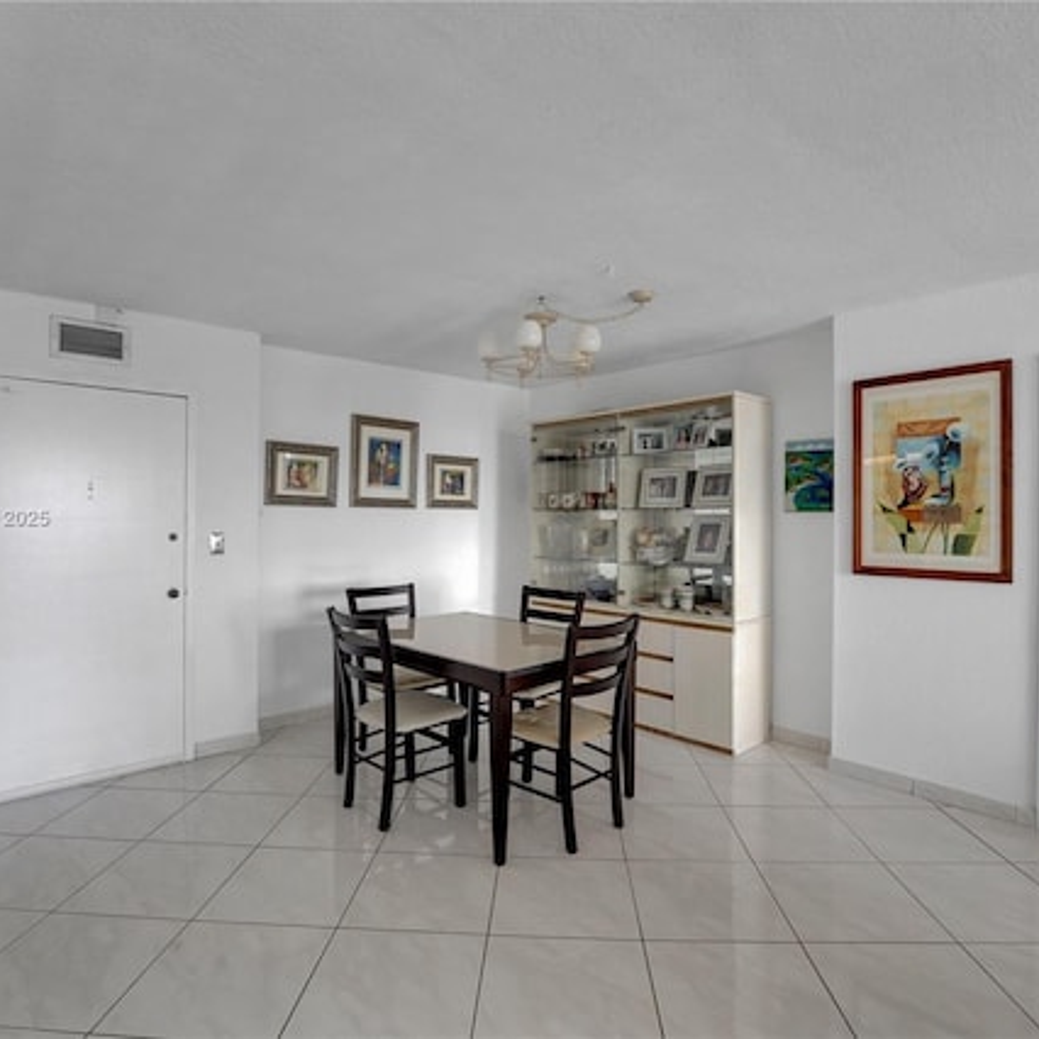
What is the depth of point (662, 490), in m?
4.61
